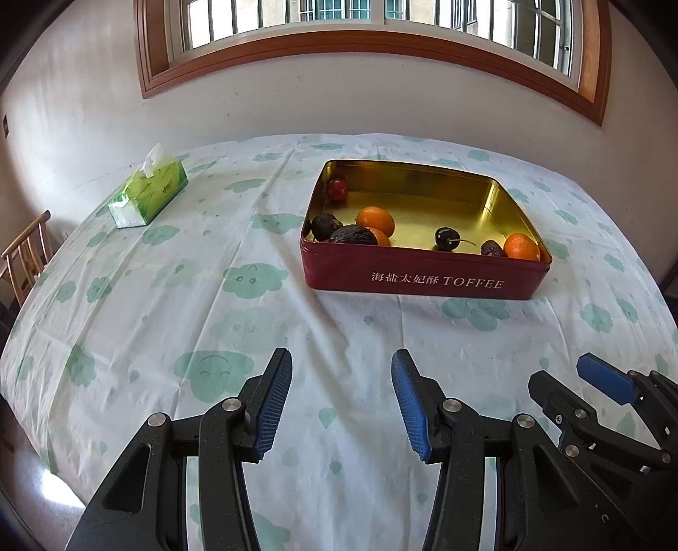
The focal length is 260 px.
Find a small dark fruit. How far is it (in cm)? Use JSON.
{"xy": [349, 234], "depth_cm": 19.5}
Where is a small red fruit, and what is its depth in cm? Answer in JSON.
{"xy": [337, 188], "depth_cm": 31.5}
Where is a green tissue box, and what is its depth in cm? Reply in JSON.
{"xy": [156, 182], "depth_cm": 32.2}
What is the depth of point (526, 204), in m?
0.35
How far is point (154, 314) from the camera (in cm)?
21.1
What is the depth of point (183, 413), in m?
0.15
